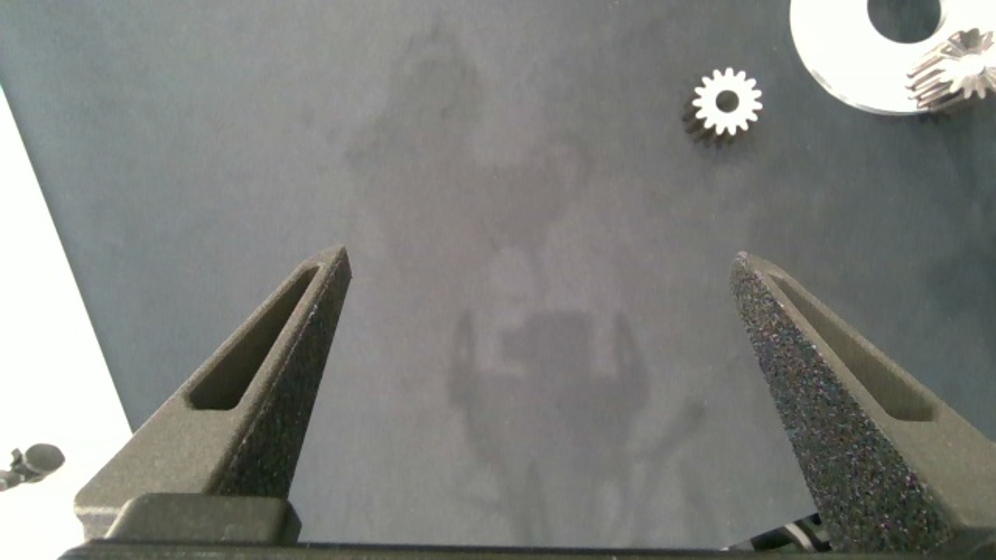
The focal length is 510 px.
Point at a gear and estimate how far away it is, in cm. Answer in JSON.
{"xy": [721, 111], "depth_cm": 33.0}
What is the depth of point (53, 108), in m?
0.375
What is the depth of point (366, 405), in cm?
35.4
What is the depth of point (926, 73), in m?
0.315
